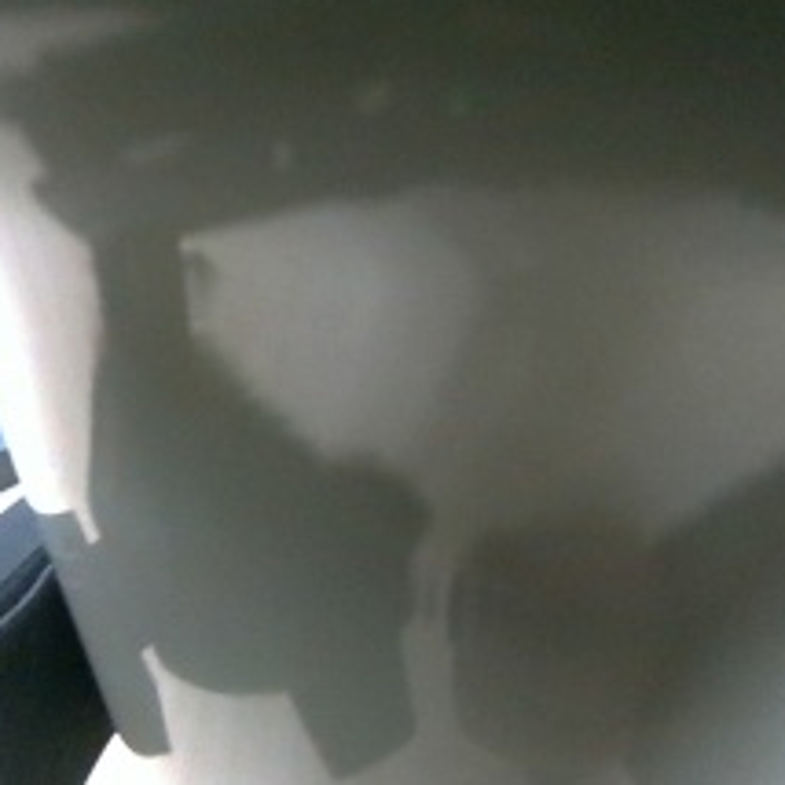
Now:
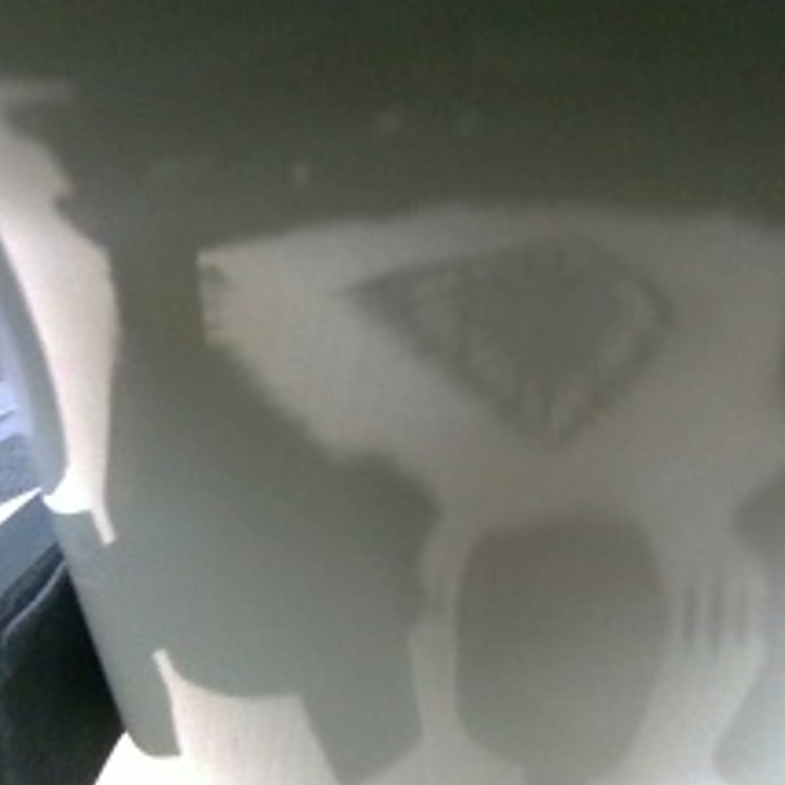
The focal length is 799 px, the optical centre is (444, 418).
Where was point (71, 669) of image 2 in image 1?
on the gripper
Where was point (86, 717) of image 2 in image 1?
on the gripper
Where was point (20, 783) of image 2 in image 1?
on the gripper
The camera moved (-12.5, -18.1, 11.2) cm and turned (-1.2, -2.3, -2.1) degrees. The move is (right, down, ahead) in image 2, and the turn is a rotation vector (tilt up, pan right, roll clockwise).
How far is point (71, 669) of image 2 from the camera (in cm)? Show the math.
In image 1: it moves with the camera, so can't triangulate
Depth by eye ≈ 7.1 cm
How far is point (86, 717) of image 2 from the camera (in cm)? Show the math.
In image 1: it moves with the camera, so can't triangulate
Depth by eye ≈ 7.3 cm
